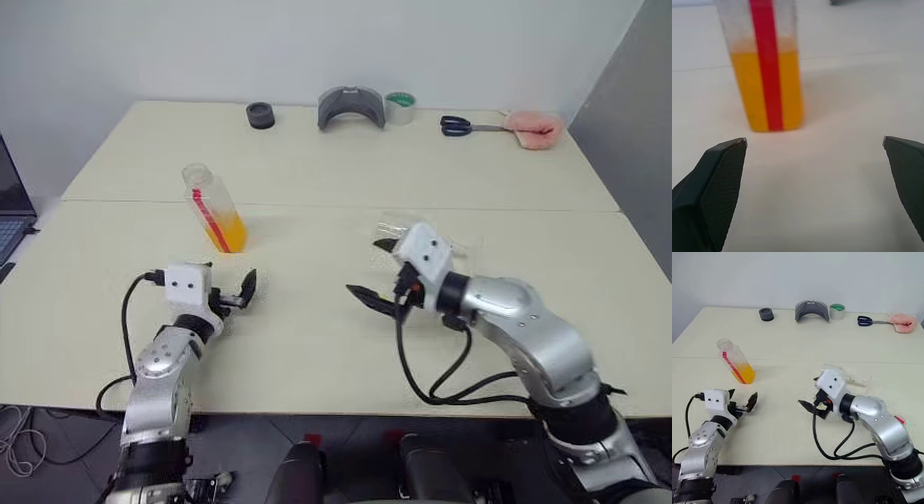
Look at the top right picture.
Checking: how far is pixel column 750, row 127 from my camera right now? Roughly is fine.

17 cm

Could you figure out which of pixel column 732, row 132 and pixel column 736, row 147 is farther away?

pixel column 732, row 132

Depth to the orange drink at column 768, row 89, please. Roughly is fine.

14 cm

How far does pixel column 794, row 87 lie from the point of view of this shot? Roughly is fine.

14 cm

how far away is pixel column 761, row 31 from the camera in this shot
Roughly is fine.

12 cm

What's the distance between the orange drink at column 768, row 89 and pixel column 736, row 147? Roughly is fine.

6 cm

